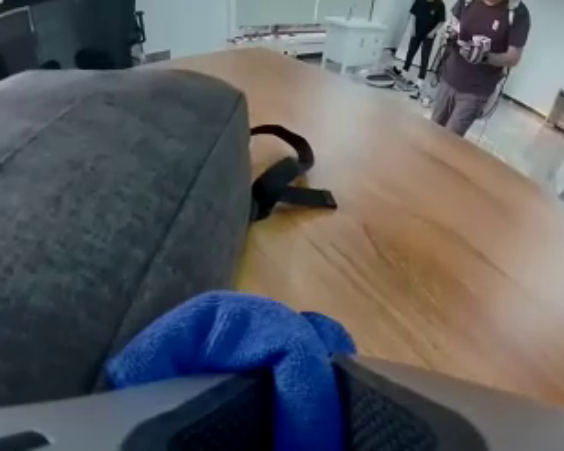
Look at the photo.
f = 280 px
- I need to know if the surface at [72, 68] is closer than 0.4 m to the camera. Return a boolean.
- false
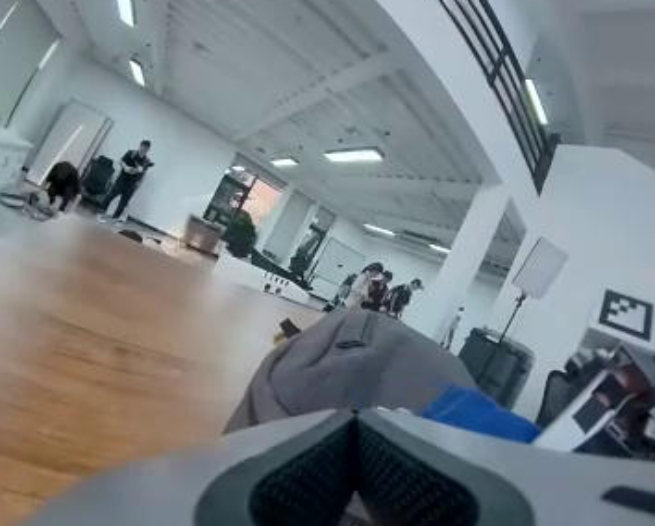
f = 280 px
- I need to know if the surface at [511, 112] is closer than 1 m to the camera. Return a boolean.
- false
